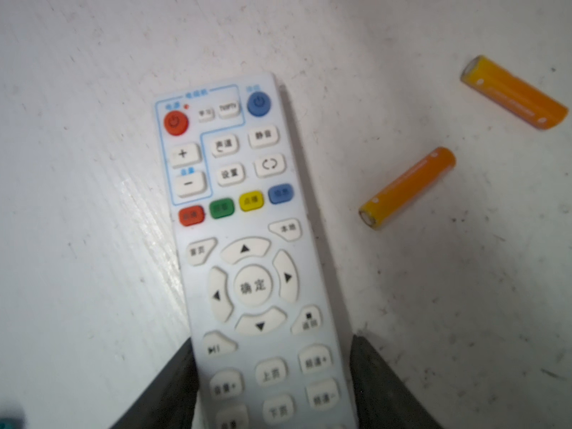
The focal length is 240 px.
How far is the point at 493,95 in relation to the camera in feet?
0.358

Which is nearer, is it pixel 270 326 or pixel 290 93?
pixel 270 326

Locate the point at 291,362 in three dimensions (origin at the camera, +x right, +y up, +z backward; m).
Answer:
(0.002, -0.045, -0.079)

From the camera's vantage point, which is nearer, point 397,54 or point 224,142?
point 224,142

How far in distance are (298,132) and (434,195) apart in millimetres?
66

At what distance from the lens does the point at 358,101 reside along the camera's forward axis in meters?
0.109

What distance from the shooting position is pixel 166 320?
3.81 inches

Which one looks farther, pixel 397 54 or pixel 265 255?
pixel 397 54

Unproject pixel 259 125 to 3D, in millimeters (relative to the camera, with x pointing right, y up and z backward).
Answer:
(-10, 31, -88)

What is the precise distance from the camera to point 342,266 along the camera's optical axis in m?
0.104

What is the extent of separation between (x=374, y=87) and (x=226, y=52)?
0.223 feet

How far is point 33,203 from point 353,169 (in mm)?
135

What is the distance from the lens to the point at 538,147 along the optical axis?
114 mm

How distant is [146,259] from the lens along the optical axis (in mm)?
98

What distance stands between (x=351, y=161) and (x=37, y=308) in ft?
0.462

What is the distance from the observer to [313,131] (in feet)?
0.349

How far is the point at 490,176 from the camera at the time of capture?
0.365 ft

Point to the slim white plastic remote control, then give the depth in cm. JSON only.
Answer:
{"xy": [251, 260], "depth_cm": 8.1}
